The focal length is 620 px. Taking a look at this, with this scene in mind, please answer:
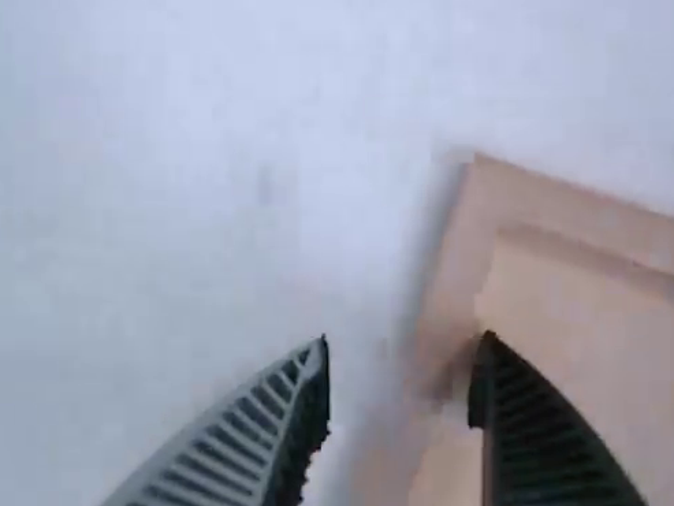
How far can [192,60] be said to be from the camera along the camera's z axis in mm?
119

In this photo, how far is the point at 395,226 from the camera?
0.121 meters

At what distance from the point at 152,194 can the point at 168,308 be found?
0.024m

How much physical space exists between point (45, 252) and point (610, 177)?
11.3 centimetres

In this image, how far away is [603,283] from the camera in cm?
12.1

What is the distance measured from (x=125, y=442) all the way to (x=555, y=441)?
0.091 m

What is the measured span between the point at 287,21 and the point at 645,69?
0.066 metres

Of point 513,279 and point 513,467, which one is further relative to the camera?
point 513,279

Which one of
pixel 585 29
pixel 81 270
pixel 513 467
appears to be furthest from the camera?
pixel 81 270

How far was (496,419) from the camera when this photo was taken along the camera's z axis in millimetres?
100

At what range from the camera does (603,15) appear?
10.9cm

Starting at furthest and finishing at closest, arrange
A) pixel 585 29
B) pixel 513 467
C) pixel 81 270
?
pixel 81 270 → pixel 585 29 → pixel 513 467

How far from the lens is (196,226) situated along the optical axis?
126 mm

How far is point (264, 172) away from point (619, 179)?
0.068 m

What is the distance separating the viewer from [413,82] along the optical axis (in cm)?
11.5

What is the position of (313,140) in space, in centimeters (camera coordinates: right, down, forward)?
(-0.4, -2.2, 11.9)

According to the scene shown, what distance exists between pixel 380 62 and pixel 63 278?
7.8 centimetres

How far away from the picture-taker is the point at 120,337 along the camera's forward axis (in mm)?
132

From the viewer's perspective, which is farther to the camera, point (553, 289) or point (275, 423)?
point (553, 289)

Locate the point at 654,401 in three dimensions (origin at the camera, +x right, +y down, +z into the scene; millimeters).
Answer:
(65, 31, 125)

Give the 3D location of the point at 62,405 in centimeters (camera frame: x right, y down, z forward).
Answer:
(-5.9, 3.3, 13.7)

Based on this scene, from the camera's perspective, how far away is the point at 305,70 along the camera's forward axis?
117mm
